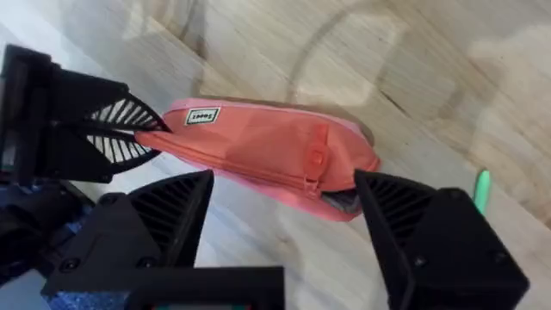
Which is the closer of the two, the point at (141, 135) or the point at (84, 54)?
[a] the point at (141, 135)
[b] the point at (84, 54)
a
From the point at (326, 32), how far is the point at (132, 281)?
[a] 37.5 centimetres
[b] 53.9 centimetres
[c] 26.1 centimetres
c
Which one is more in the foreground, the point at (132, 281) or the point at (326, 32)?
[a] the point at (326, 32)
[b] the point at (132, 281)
b
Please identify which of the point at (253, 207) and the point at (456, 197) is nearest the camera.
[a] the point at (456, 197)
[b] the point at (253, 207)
a
